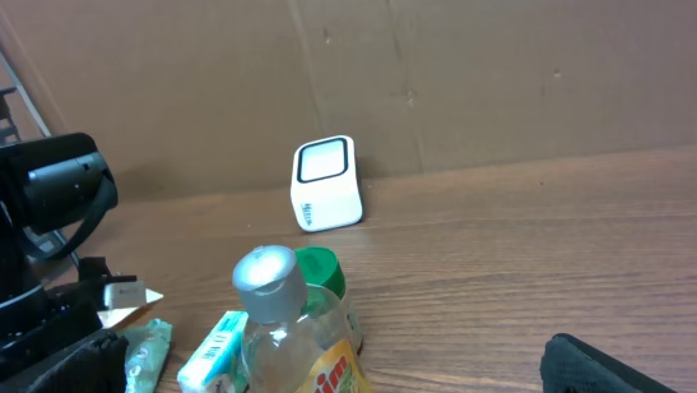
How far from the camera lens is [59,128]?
0.907 metres

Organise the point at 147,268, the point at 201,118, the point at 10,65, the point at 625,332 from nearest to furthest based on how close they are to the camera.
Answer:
the point at 625,332 → the point at 147,268 → the point at 201,118 → the point at 10,65

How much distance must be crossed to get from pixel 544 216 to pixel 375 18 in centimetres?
33.3

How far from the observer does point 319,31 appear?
59.2cm

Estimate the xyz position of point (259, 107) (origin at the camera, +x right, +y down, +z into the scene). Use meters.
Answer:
(-0.149, -0.148, 0.692)

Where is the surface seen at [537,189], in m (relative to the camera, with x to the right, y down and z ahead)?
(0.230, -0.008, 0.504)

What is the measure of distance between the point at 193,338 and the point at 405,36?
0.450 meters

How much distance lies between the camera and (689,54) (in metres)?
0.458

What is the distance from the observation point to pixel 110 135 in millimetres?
858

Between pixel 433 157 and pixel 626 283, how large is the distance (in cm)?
33.0

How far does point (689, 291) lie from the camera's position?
0.311 meters

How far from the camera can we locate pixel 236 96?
2.289ft

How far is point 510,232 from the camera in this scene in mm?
439

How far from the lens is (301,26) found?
0.598 m

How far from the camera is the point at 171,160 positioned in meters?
0.828

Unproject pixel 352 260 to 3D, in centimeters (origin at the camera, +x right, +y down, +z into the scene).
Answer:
(0.4, 7.3, 46.9)

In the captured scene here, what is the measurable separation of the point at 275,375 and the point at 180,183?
73.9 centimetres

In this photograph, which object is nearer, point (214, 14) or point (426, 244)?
point (426, 244)

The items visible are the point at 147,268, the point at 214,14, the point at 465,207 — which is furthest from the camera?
the point at 214,14

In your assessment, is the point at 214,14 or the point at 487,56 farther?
the point at 214,14

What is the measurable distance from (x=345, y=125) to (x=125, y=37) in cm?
43.1

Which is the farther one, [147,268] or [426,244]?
[147,268]

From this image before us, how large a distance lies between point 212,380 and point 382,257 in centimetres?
22.4
